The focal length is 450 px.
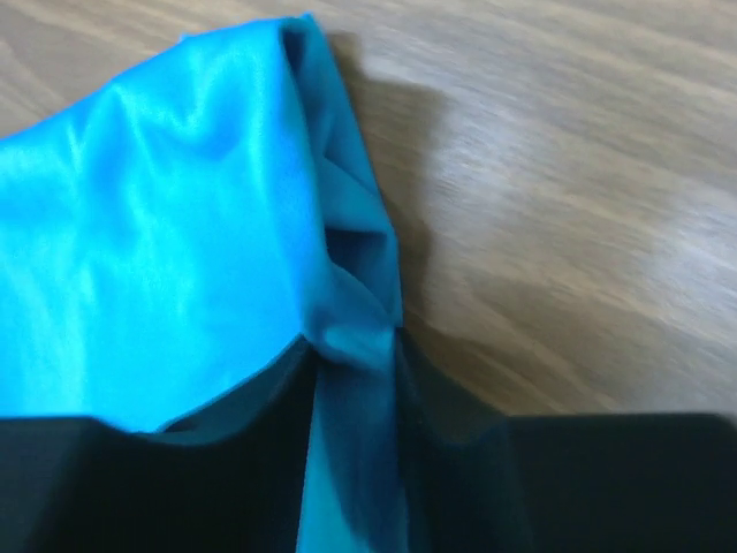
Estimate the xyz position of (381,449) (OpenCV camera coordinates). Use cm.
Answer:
(0.3, 5.3, 14.0)

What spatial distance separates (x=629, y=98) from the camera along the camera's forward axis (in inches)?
4.44

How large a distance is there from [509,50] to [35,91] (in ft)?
0.735

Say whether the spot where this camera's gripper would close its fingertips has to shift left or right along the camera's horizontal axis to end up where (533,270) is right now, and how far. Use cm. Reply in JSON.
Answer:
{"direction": "right", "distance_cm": 5.3}

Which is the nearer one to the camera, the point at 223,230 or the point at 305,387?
the point at 305,387

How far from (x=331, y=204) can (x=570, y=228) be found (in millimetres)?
67

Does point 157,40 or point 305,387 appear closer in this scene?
point 305,387

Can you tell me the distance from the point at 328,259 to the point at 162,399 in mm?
117

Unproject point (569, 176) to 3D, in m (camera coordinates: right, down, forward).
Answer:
(0.053, -0.028, 0.122)

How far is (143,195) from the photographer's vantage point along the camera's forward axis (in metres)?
0.166

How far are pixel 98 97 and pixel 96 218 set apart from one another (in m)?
0.048

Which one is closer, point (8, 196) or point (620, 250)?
point (620, 250)

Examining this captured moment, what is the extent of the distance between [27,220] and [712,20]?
24.6 centimetres

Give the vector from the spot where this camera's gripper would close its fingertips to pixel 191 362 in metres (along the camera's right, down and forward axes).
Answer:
(-0.066, 0.014, 0.032)

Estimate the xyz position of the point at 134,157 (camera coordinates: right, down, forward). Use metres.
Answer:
(-0.085, -0.043, 0.160)

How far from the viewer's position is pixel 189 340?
0.179 meters

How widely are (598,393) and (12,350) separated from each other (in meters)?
0.265

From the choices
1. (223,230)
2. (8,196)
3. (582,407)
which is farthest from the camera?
(8,196)

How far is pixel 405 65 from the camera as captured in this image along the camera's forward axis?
5.36 inches

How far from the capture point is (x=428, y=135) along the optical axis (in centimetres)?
13.7

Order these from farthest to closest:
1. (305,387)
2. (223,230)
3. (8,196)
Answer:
(8,196) > (223,230) > (305,387)

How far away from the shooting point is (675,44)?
10.7cm

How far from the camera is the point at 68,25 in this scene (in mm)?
199

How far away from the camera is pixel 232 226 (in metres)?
0.157

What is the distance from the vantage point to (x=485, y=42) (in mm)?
125

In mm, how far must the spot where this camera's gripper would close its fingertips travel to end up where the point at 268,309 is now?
33

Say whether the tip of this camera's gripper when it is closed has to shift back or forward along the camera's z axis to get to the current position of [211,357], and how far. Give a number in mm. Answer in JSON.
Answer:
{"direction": "forward", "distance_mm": 27}
